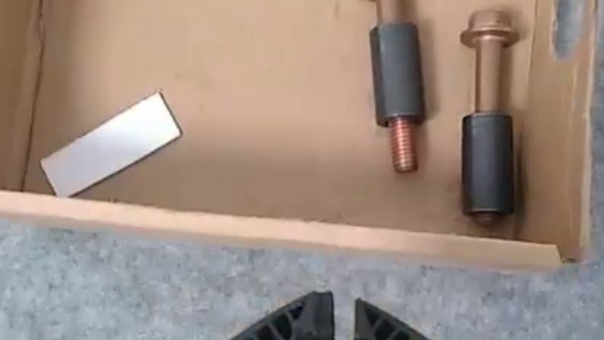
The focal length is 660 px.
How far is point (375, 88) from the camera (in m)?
0.232
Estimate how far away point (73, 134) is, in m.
0.242
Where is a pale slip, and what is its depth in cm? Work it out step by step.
Position in the image: (110, 145)
Opposite edges: (50, 185), (171, 112)
Size in the image = sqrt((171 - 50)^2 + (185 - 112)^2) = 141 px
True size: about 5.1 cm
Depth = focal length * true size / size in the image = 660 * 5.1 / 141 = 23.9 cm
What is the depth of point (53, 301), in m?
0.237
